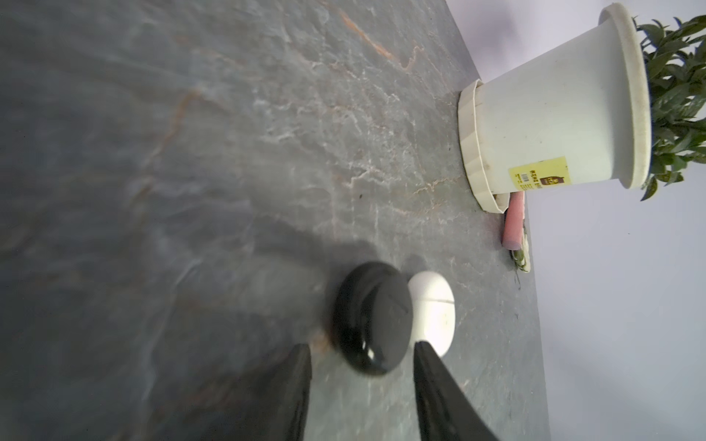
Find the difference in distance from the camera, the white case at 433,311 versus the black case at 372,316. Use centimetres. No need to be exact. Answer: 4 cm.
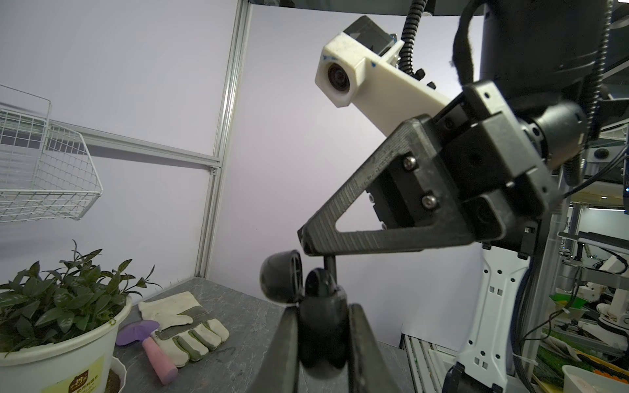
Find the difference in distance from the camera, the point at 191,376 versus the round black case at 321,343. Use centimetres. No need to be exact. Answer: 33 cm.
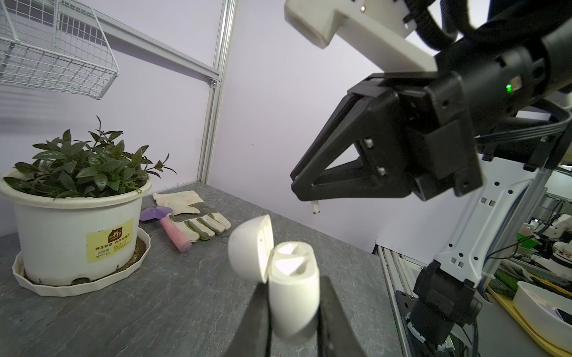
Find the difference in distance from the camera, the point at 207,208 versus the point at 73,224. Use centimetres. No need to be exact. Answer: 34 cm.
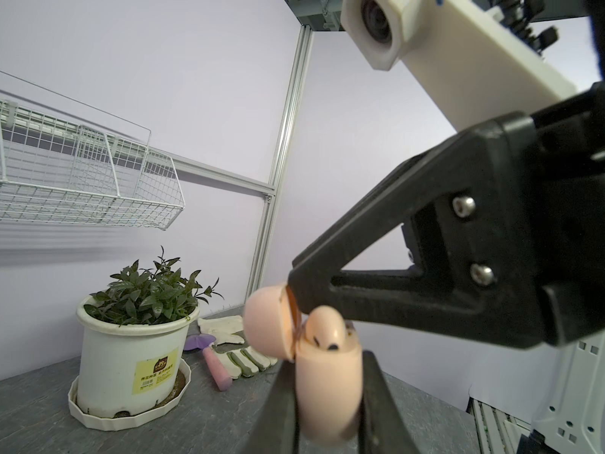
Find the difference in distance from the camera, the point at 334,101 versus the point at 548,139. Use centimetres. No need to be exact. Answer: 81 cm.
